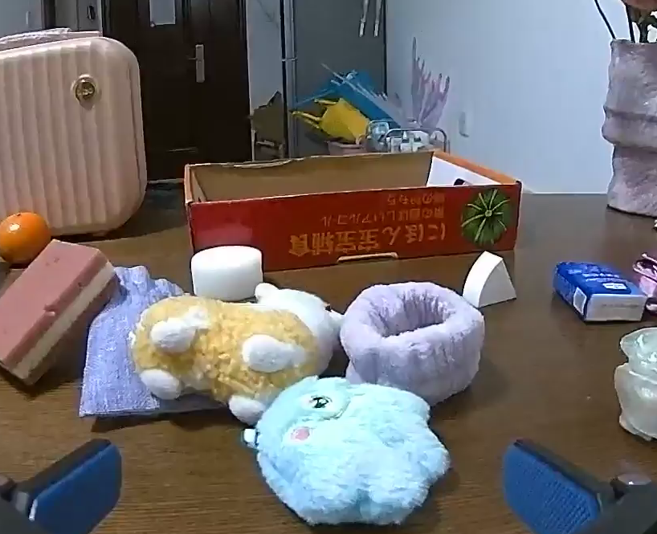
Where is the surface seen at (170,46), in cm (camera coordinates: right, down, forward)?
(-130.1, -184.5, 466.2)

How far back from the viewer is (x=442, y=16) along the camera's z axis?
88.51 inches

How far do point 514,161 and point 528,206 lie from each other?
99.5 cm

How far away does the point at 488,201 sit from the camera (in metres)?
0.587

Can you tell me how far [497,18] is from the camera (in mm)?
1744

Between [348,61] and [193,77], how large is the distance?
2066 mm

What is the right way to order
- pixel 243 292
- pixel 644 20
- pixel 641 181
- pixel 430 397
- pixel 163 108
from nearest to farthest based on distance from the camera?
pixel 430 397, pixel 243 292, pixel 644 20, pixel 641 181, pixel 163 108

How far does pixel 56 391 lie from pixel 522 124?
1571mm

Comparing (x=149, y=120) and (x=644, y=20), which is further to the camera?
(x=149, y=120)

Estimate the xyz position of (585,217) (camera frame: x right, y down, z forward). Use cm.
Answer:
(34.1, -6.9, 74.9)

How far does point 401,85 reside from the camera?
9.616 ft

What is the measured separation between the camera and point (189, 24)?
15.192 feet

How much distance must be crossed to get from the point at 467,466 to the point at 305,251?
1.025 ft

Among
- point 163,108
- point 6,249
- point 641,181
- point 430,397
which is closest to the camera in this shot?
point 430,397

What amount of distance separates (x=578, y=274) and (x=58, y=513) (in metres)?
0.448

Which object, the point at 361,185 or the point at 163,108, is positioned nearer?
the point at 361,185

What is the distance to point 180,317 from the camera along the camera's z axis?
1.016 ft

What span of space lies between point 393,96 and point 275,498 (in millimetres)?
3060

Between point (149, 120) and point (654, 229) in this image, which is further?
point (149, 120)

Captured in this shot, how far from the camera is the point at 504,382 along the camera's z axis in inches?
14.24

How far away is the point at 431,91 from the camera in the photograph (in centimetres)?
244.7

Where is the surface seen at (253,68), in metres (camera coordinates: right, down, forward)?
(-0.621, -1.667, 4.834)

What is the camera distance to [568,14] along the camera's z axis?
1.319m
